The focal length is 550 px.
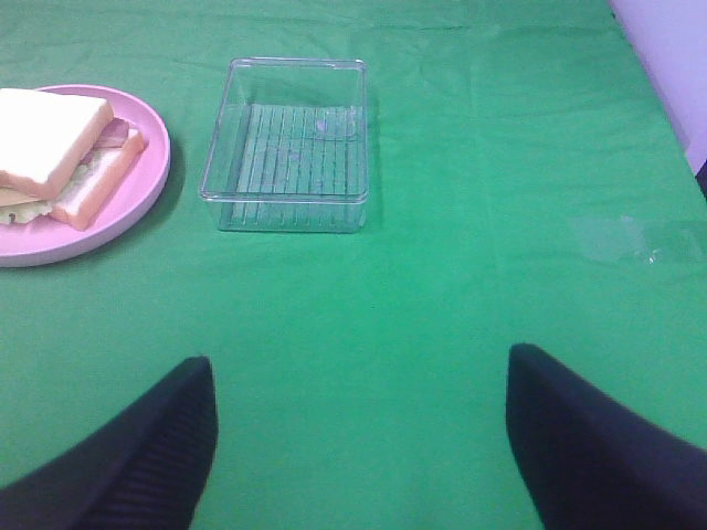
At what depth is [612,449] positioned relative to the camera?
7.8 centimetres

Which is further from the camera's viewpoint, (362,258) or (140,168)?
(140,168)

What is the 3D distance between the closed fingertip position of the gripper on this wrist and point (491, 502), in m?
0.25

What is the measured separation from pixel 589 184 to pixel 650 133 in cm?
11.0

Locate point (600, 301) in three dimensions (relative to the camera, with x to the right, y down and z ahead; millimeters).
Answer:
(188, 44, 422)

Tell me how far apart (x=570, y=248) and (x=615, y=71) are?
279 mm

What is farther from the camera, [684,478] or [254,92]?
[254,92]

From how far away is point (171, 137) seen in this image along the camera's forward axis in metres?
0.53

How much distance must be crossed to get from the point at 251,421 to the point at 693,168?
0.51 metres

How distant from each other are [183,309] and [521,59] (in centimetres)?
46.2

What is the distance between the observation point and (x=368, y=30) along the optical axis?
2.157ft

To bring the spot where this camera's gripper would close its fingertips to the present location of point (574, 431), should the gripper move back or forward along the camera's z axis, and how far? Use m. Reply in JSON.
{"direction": "back", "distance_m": 0.031}

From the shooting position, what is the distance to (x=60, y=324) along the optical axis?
395 mm

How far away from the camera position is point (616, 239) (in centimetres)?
46.3

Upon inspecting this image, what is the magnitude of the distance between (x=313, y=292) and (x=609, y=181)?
292 mm

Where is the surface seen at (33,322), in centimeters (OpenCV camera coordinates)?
(-22.6, 5.6, 39.4)

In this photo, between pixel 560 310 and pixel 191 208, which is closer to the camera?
pixel 560 310

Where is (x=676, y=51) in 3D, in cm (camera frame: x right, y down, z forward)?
(34.3, -20.5, 59.2)

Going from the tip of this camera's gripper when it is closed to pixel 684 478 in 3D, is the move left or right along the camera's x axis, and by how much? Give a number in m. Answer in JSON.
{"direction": "right", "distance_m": 0.041}

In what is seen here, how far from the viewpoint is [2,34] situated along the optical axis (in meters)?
0.63

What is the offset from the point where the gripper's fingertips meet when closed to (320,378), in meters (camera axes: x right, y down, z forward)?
(-0.022, 0.060, 0.254)

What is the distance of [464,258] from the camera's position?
1.456 feet

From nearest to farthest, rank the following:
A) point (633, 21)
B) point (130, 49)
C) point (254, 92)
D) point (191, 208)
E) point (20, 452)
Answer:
point (20, 452), point (191, 208), point (254, 92), point (130, 49), point (633, 21)

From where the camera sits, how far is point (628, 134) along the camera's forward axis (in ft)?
1.80

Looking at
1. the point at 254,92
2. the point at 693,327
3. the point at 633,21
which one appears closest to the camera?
the point at 693,327

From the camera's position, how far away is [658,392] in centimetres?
37.6

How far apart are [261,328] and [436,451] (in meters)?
0.15
